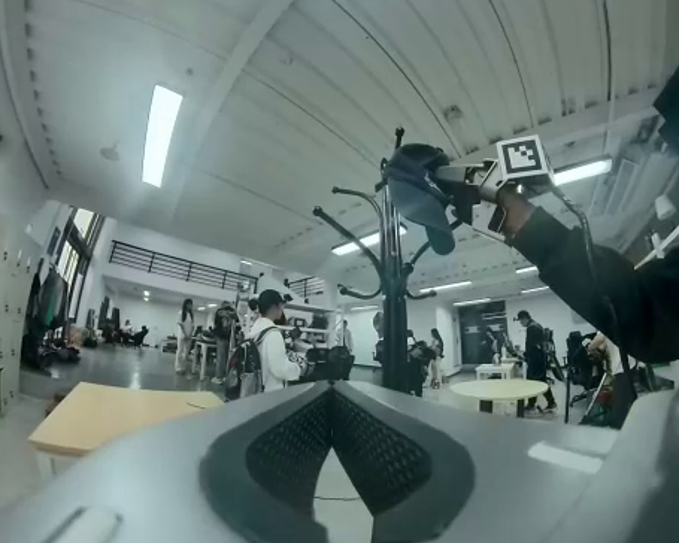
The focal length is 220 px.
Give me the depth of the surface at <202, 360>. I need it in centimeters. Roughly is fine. 376cm.
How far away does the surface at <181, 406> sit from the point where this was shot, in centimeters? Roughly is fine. 109cm.
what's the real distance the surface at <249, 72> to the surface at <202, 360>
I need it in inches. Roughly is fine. 178in.
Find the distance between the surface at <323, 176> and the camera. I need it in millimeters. 2272mm.
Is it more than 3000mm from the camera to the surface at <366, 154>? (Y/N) N.
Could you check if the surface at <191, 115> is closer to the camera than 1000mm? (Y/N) N.
